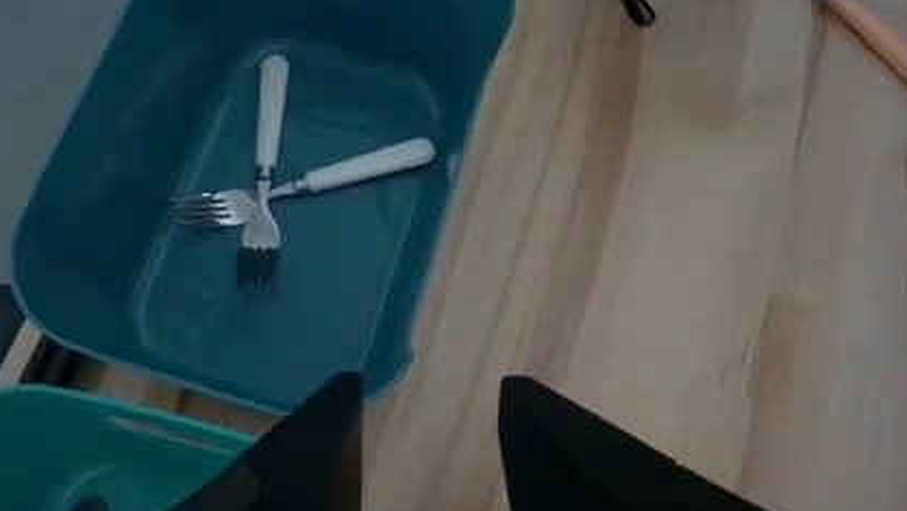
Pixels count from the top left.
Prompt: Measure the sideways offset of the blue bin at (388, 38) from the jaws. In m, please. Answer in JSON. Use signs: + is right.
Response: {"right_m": -0.007}

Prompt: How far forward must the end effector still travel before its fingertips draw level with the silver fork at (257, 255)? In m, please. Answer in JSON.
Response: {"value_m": 0.313}

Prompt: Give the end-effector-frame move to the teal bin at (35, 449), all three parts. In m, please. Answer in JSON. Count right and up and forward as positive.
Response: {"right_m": -0.176, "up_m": -0.129, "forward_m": 0.193}

